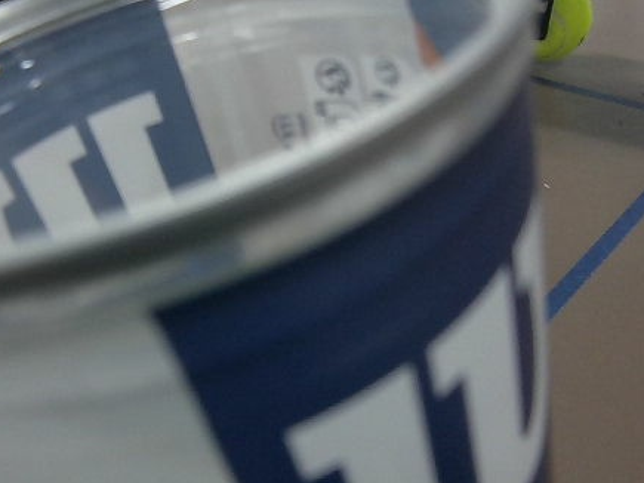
If I'm looking through this camera, how far away is the point at [105, 340]? Give it in centimetres. -> ~8.4 cm.
Looking at this photo, what's the depth of the point at [433, 396]? Give it in centimetres. -> ~10.9 cm.
Find the distance between the point at [209, 337] and the camera. Give it in centimetres. -> ~8.7 cm.
Does the camera see the point at [413, 434] from a shorter distance than the point at [30, 31]? (Y/N) -> Y.
